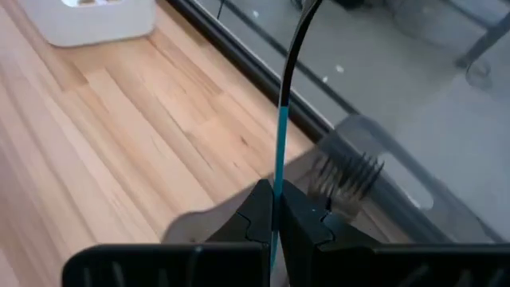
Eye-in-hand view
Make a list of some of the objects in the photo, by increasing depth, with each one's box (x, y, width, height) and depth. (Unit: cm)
metal fork: [308, 153, 76, 69], 24.9 cm
white plastic basket: [18, 0, 138, 47], 27.2 cm

